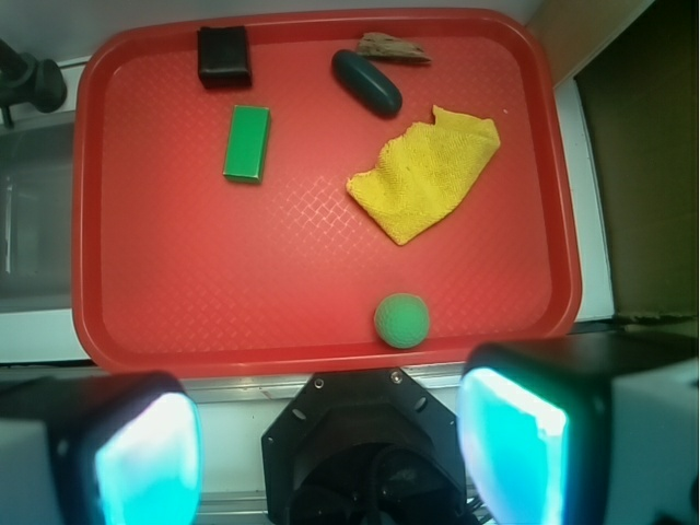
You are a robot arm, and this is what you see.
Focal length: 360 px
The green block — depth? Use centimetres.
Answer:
About 28.2 cm
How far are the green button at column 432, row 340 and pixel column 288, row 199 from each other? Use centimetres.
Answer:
Can't see any green button
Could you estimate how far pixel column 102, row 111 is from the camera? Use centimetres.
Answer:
About 29.3 cm
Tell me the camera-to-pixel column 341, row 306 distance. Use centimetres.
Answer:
About 28.1 cm
